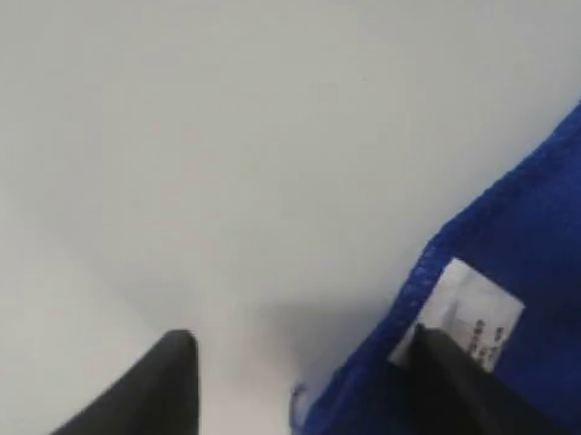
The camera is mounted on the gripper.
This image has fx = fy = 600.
* **the small white label near (476, 312) offset left or right of the gripper:** Right 1.5 inches.
* **the small white label near (476, 312) forward separation from the gripper tips along the approach axis:** 0.5 inches.
